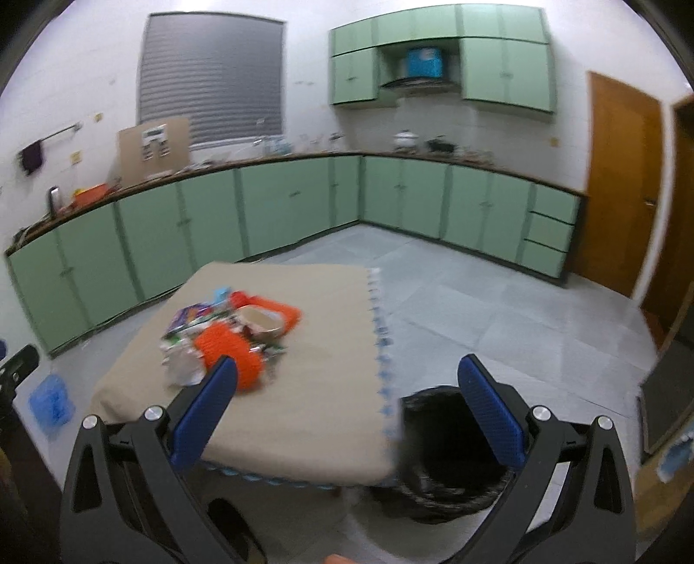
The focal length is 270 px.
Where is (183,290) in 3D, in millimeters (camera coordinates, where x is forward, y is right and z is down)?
(648, -469, 20)

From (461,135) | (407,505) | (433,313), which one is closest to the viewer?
(407,505)

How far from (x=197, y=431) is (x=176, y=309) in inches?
24.76

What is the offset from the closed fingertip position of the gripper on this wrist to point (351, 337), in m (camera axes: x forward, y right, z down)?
(0.377, 0.002, 0.068)

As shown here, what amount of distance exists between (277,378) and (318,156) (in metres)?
2.097

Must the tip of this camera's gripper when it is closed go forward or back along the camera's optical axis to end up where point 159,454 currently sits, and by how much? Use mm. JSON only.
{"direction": "back", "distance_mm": 82}

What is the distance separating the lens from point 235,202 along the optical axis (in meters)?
1.687

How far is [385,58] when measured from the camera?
2025 millimetres

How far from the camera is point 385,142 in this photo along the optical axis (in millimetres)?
2754

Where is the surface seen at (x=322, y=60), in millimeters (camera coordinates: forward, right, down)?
(2181, -301, -2496)

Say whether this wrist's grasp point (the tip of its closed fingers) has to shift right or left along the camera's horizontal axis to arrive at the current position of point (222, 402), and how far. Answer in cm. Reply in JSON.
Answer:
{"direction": "left", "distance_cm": 5.3}

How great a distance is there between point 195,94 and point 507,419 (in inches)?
97.88

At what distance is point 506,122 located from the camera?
5.989 ft

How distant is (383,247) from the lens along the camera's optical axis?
223.5cm

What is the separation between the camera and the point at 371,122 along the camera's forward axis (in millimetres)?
2758

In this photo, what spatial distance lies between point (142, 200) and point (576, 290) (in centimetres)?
319.9

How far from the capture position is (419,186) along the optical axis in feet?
7.258

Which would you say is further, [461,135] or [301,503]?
[461,135]

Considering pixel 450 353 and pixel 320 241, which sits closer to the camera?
pixel 450 353

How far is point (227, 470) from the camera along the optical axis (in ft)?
0.954

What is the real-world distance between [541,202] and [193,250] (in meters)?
2.521

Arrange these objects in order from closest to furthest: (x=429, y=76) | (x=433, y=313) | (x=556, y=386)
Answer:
(x=556, y=386), (x=433, y=313), (x=429, y=76)

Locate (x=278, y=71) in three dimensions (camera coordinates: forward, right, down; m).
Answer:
(1.913, -0.692, -2.075)

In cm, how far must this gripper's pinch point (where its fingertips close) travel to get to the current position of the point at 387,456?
26.7

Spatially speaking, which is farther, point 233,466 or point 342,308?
point 342,308

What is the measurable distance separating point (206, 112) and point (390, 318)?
2148mm

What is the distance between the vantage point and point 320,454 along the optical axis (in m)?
0.300
